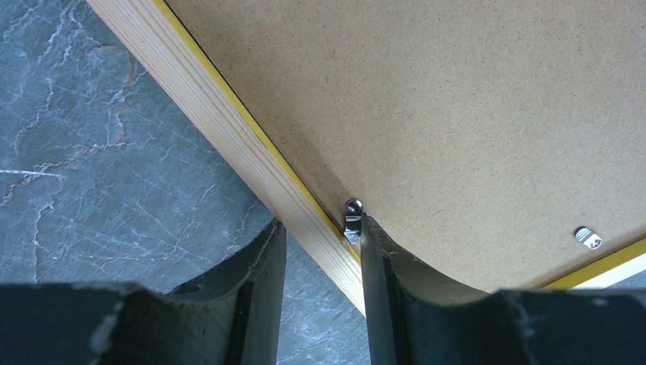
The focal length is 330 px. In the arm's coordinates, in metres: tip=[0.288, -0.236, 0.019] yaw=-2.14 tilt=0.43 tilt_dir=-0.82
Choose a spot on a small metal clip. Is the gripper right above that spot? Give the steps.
Small metal clip: pixel (353, 205)
Spot straight below the gripper: (324, 224)
Gap right in the picture ≈ 0.013 m
Gap up in the picture ≈ 0.009 m
Picture right, in the arm's axes = (cos(yaw), sin(yaw)) = (cos(-2.14), sin(-2.14)) = (-0.539, -0.842)
Picture up, in the arm's axes = (-sin(yaw), cos(yaw)) = (0.842, -0.539)
Move = gap right · picture right + gap up · picture up = 0.013 · (-0.539, -0.842) + 0.009 · (0.842, -0.539) = (0.001, -0.016) m
Goal = tip + move = (0.288, -0.236) + (0.001, -0.016) = (0.289, -0.252) m
Distance to move = √(0.001² + (-0.016)²) = 0.016 m
Lined up (within 0.02 m)? 0.016 < 0.02, so yes
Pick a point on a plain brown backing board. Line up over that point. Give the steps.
Plain brown backing board: pixel (452, 110)
Spot straight below the gripper: (324, 224)
Gap right in the picture ≈ 0.052 m
Gap up in the picture ≈ 0.051 m
Picture right, in the arm's axes = (cos(yaw), sin(yaw)) = (cos(-2.14), sin(-2.14)) = (-0.539, -0.842)
Picture up, in the arm's axes = (-sin(yaw), cos(yaw)) = (0.842, -0.539)
Move = gap right · picture right + gap up · picture up = 0.052 · (-0.539, -0.842) + 0.051 · (0.842, -0.539) = (0.015, -0.071) m
Goal = tip + move = (0.288, -0.236) + (0.015, -0.071) = (0.303, -0.307) m
Distance to move = √(0.015² + (-0.071)²) = 0.073 m
Already lined up (within 0.02 m)? 0.073 ≥ 0.02, so no
